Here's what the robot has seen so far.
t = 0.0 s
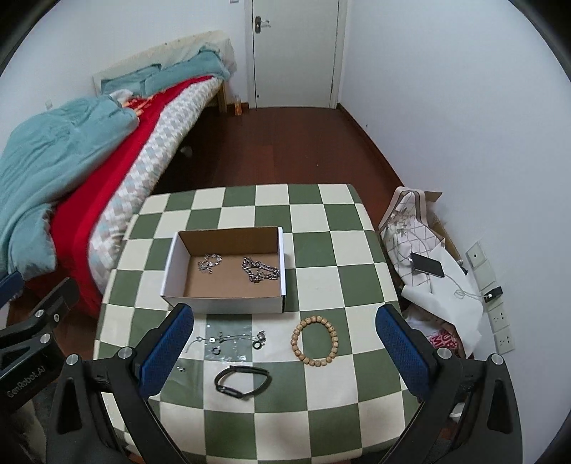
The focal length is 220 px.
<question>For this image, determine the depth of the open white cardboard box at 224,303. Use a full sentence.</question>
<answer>From where the picture was taken, the open white cardboard box at 224,303 is about 29.5 cm away.</answer>
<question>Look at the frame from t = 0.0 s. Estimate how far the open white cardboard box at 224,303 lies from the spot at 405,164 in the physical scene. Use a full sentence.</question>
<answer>A string stretched from the spot at 405,164 to the open white cardboard box at 224,303 would measure 125.9 cm.</answer>
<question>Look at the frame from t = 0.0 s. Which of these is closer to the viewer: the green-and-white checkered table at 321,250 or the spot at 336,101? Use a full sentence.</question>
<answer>Out of the green-and-white checkered table at 321,250 and the spot at 336,101, closest to the camera is the green-and-white checkered table at 321,250.</answer>
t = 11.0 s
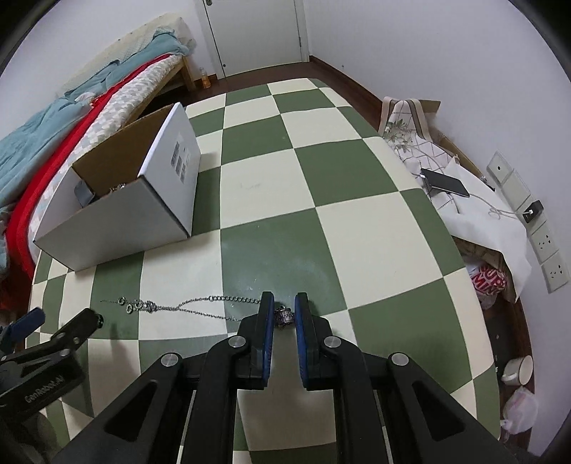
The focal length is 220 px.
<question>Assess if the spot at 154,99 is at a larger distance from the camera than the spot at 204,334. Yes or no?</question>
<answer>yes</answer>
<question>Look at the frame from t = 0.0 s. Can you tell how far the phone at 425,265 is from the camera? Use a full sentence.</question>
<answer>From the lens, the phone at 425,265 is about 67.0 cm away.</answer>
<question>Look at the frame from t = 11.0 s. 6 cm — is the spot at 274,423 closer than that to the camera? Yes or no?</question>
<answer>no</answer>
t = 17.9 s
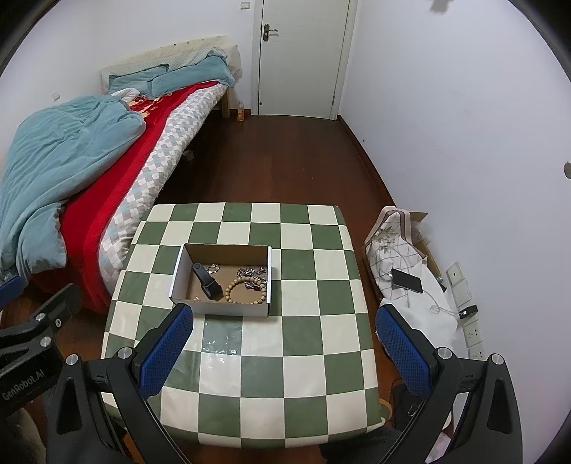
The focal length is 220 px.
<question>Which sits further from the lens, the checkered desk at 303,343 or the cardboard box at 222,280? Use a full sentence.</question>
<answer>Between the cardboard box at 222,280 and the checkered desk at 303,343, the object deeper in the scene is the cardboard box.</answer>
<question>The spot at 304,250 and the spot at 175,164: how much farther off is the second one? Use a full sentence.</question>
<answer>The distance from the camera to the spot at 175,164 minus the distance to the spot at 304,250 comes out to 28.1 cm.</answer>
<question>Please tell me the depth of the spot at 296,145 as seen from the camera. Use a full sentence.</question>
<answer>From where the picture was taken, the spot at 296,145 is about 171.4 cm away.</answer>
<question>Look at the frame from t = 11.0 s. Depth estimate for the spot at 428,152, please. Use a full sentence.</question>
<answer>The spot at 428,152 lies at roughly 55.2 cm from the camera.</answer>
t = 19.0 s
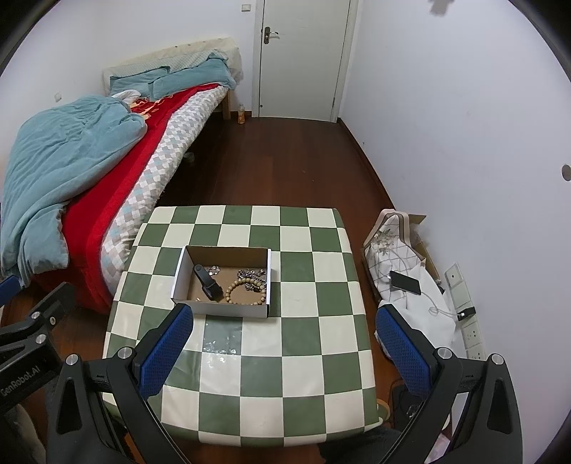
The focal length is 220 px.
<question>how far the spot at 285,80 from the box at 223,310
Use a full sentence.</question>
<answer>A string stretched from the spot at 285,80 to the box at 223,310 would measure 227.8 cm.</answer>
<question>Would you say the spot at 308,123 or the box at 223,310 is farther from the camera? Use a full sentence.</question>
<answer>Of the spot at 308,123 and the box at 223,310, the camera is farther from the spot at 308,123.</answer>
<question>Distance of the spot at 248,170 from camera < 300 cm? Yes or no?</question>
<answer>yes</answer>
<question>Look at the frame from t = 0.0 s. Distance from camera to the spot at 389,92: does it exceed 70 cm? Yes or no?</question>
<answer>yes</answer>
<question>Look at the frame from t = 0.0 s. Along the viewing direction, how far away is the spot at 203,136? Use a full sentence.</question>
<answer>The camera is separated from the spot at 203,136 by 163.5 cm.</answer>
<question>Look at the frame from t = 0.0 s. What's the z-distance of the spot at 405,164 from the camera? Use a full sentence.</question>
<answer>The depth of the spot at 405,164 is 109.8 cm.</answer>
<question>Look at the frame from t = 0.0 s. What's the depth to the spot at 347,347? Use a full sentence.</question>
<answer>The spot at 347,347 has a depth from the camera of 30.9 cm.</answer>
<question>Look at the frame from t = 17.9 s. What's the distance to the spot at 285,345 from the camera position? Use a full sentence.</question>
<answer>The distance between the lens and the spot at 285,345 is 38.3 cm.</answer>
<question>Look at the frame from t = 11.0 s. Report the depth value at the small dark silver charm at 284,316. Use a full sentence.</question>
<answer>From the lens, the small dark silver charm at 284,316 is about 12.8 cm away.</answer>
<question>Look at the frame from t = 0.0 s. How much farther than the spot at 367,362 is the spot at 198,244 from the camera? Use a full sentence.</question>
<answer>The extra depth of the spot at 198,244 over the spot at 367,362 is 8.5 cm.</answer>
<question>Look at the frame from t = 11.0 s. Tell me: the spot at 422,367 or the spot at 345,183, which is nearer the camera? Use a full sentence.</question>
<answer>In the comparison between the spot at 422,367 and the spot at 345,183, the closer to the camera is the spot at 422,367.</answer>
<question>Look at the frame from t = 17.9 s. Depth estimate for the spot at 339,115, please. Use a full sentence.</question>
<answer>As far as I can tell, the spot at 339,115 is 212.4 cm from the camera.</answer>
